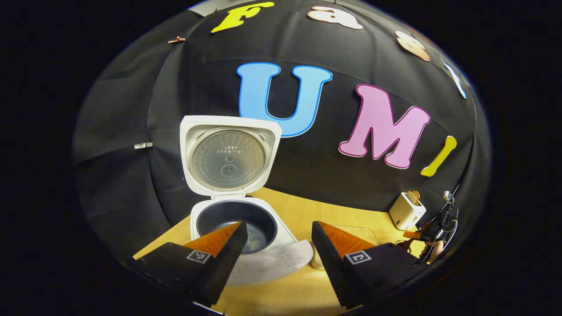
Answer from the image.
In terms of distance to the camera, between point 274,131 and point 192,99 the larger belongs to point 192,99.
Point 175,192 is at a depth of 63.1 cm.
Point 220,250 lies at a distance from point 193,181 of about 29.8 cm.
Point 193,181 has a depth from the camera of 31.2 cm.
